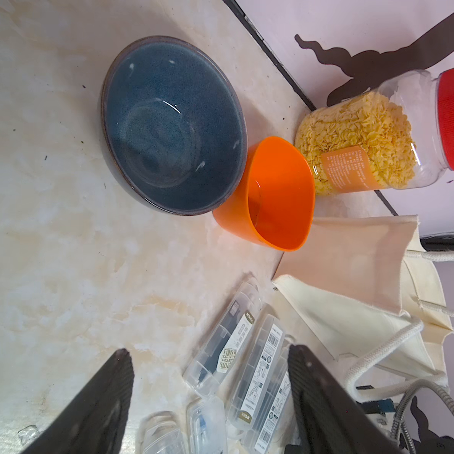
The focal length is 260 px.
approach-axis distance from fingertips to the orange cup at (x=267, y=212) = 0.253 m
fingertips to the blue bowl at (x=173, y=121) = Left: 0.037 m, then up: 0.053 m, then forward: 0.225 m
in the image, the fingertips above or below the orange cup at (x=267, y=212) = Below
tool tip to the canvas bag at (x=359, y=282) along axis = 0.168 m
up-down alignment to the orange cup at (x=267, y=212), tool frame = Down: 0.060 m
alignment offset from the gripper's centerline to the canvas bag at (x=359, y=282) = Right: 0.172 m, then down: 0.103 m
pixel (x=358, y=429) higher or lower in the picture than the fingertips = Lower
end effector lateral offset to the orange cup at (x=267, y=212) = Right: 0.081 m
